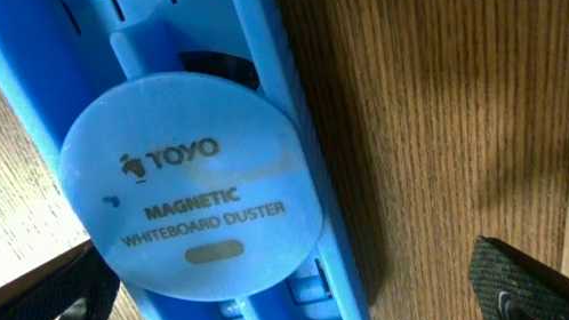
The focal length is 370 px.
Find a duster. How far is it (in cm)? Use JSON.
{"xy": [192, 159], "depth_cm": 7.0}
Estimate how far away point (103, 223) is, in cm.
7.5
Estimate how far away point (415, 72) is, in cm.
9.3
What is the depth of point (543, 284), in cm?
6.9
